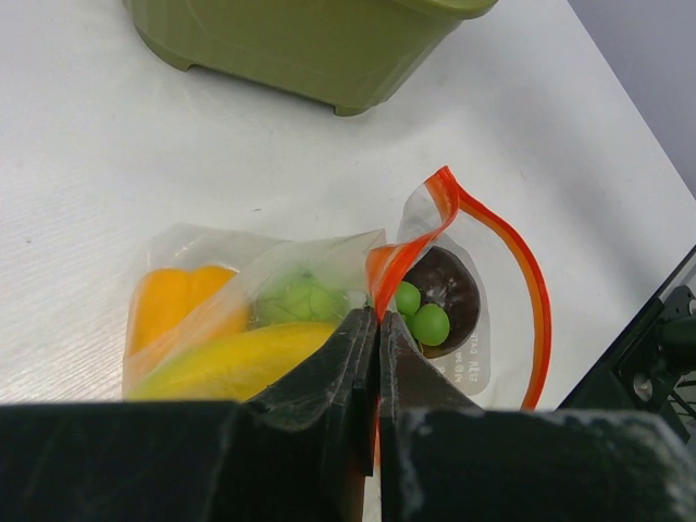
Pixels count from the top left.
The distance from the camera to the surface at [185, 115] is 39.4 centimetres.
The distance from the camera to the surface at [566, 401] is 44.9 centimetres.
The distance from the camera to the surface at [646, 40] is 64.9 centimetres.
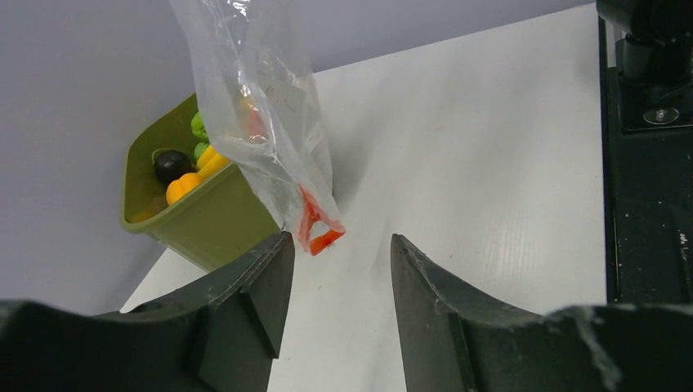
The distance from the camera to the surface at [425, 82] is 67.5 centimetres.
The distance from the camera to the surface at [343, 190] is 56.3 centimetres.
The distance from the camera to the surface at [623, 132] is 40.9 centimetres.
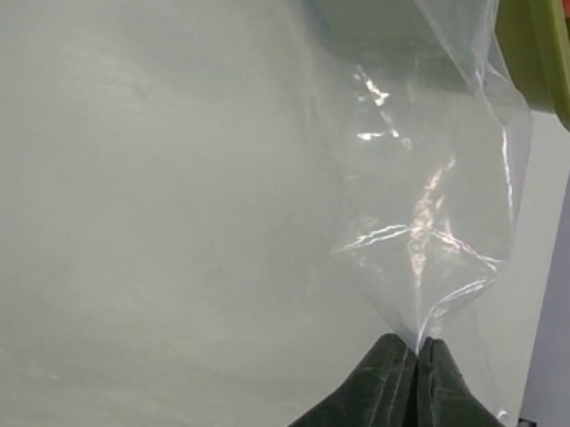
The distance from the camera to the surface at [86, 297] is 33.4 centimetres.
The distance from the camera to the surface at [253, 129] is 39.0 centimetres.
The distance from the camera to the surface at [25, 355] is 31.8 centimetres.
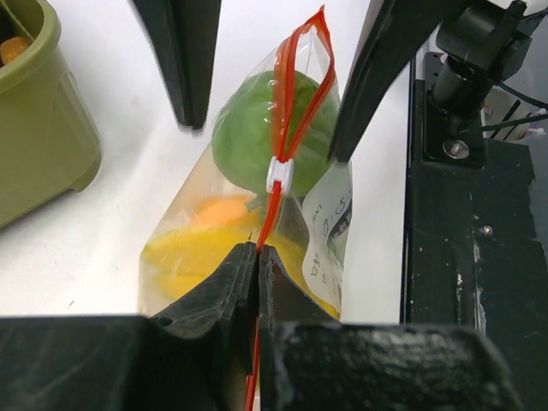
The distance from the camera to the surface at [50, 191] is 37.1 centimetres.
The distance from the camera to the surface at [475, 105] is 44.6 centimetres.
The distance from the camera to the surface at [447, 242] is 38.1 centimetres.
